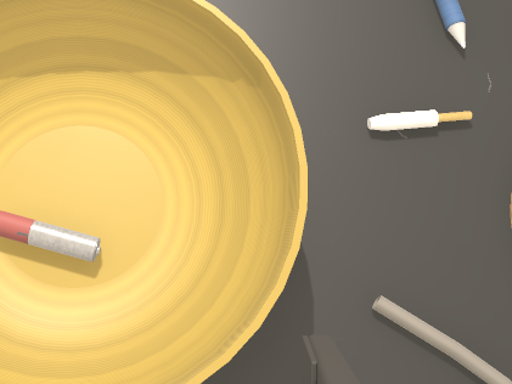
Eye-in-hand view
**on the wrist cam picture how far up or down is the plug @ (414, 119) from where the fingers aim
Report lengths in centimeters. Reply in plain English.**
The plug @ (414, 119) is 4.8 cm up.

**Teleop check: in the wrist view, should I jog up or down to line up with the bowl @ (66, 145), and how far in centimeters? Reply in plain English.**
3.7 cm up relative to the gripper axis.

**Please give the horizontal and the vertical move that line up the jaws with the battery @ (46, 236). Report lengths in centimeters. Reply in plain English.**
Shift it 4.2 cm to the left and 0.2 cm up.

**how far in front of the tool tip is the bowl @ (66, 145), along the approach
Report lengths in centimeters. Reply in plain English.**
15.6 cm ahead.

